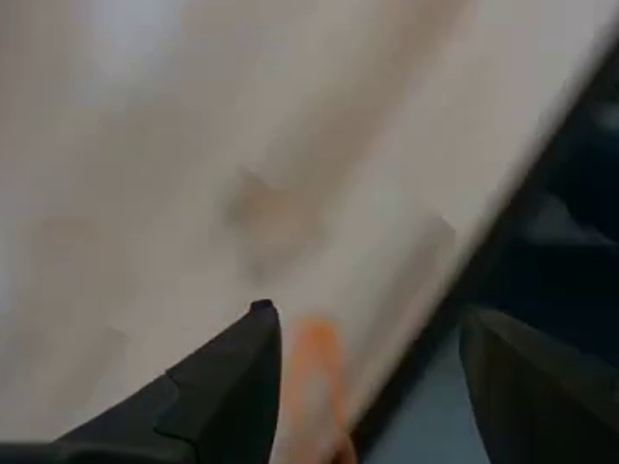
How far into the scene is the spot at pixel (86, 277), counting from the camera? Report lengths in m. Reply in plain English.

The spot at pixel (86, 277) sits 0.162 m from the camera.

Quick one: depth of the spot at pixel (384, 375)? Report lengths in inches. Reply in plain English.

The spot at pixel (384, 375) sits 8.8 in from the camera.

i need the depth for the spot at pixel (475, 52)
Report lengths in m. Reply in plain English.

From the viewpoint of this photo, the spot at pixel (475, 52) is 0.194 m away.

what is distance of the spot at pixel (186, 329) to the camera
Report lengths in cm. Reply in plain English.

The camera sees the spot at pixel (186, 329) at a depth of 18.1 cm.

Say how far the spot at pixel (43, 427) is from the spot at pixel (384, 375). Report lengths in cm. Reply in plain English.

Measured in 3D, the distance from the spot at pixel (43, 427) to the spot at pixel (384, 375) is 12.3 cm.

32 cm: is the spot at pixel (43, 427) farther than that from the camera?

no

